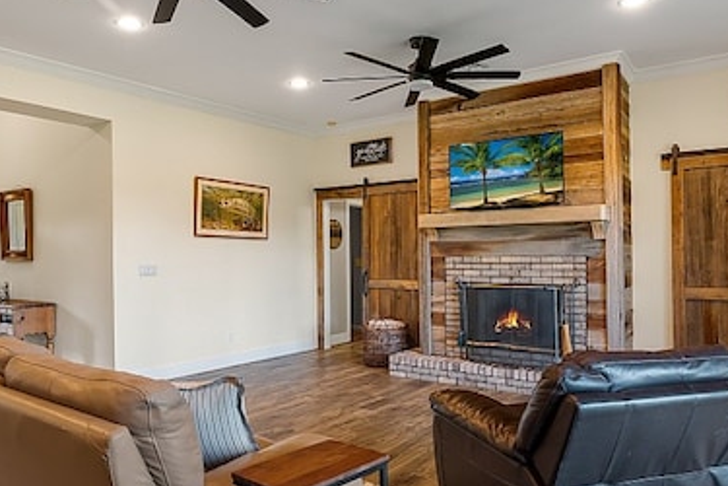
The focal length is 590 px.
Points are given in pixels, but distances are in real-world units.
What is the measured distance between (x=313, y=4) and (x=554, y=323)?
3.51m

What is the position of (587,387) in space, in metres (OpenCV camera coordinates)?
(0.78, 0.51, 2.11)

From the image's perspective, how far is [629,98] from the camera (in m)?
5.72

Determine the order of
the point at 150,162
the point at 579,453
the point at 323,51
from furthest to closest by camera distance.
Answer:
the point at 150,162 > the point at 323,51 > the point at 579,453

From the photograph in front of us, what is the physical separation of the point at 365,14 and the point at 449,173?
7.38 feet

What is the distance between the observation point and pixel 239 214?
688cm

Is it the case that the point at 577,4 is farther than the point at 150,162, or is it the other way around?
the point at 150,162

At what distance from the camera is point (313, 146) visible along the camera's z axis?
26.2ft

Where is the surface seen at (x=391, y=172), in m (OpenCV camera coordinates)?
(0.32, -0.88, 7.33)

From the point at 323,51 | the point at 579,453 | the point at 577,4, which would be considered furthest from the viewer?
the point at 323,51

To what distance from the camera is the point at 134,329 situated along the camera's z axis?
5.67 meters

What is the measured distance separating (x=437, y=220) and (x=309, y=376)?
6.92 ft

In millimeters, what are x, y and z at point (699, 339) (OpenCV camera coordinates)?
(2999, 865, 5409)

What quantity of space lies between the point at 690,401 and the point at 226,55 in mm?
4251

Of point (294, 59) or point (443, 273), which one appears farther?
point (443, 273)

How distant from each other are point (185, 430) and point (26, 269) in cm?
588

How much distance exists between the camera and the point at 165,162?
6.06 meters

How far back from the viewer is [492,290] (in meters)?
5.92

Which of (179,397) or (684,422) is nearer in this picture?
(179,397)

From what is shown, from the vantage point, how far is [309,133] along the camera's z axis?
787 centimetres

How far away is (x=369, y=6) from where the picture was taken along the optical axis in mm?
4067

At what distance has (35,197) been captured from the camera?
21.1 ft

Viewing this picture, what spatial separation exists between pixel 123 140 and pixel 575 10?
4159 mm
